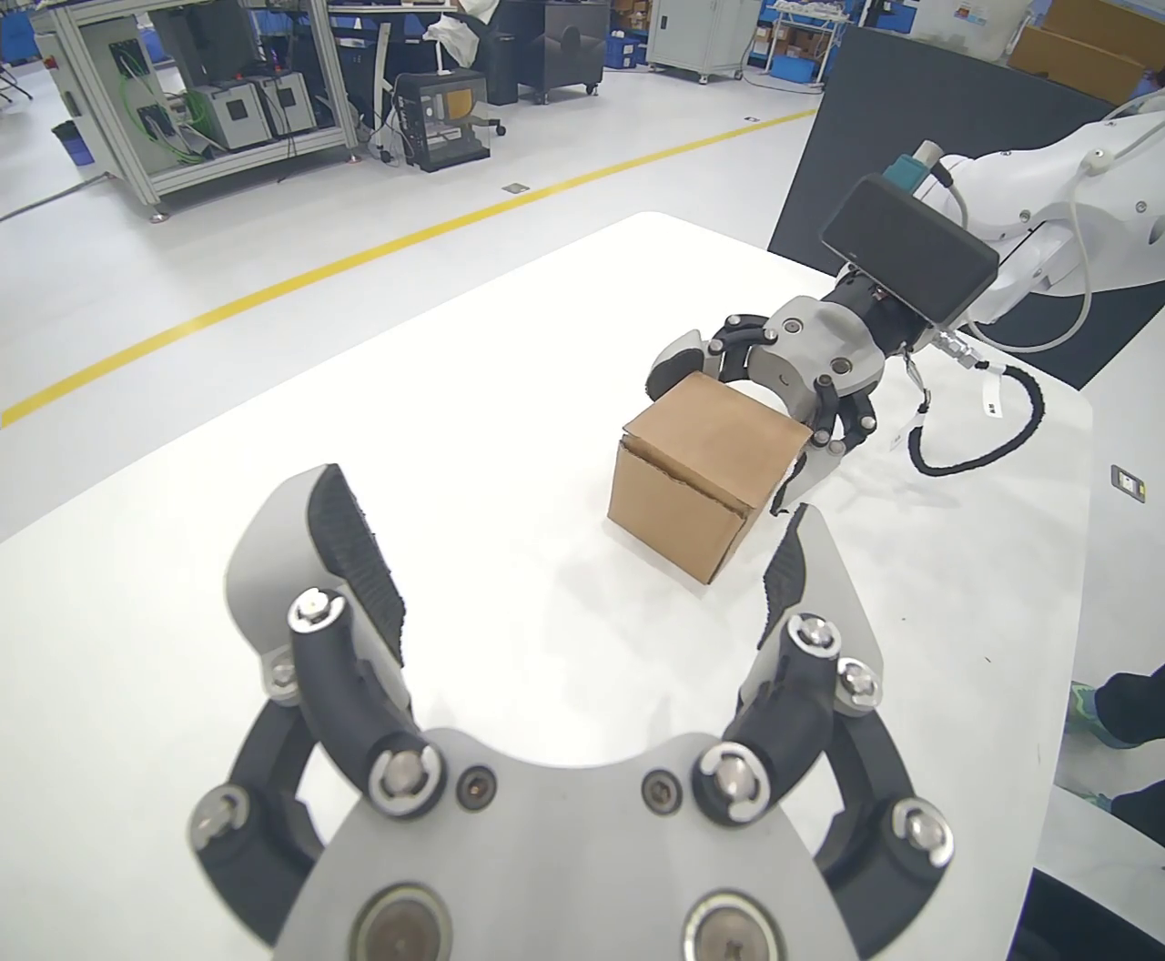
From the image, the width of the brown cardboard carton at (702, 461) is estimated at 8 centimetres.
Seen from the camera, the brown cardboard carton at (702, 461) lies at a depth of 23 centimetres.
